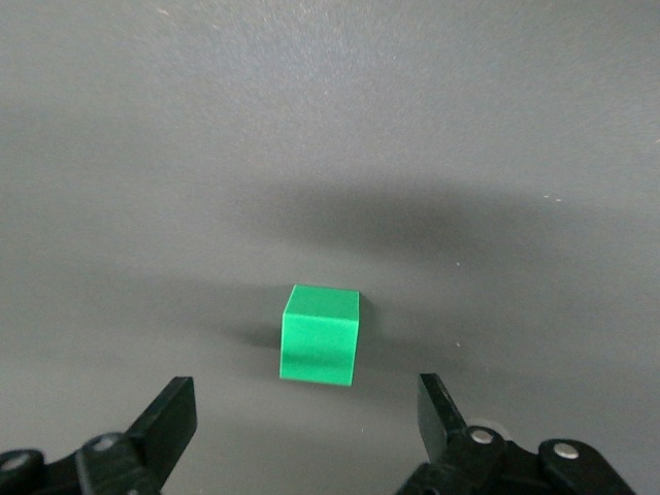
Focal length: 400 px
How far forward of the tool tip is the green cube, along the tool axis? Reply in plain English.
It's 1.9 cm.
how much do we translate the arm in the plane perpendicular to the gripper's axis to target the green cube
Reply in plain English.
Move 0.5 cm to the right and 3.1 cm up.
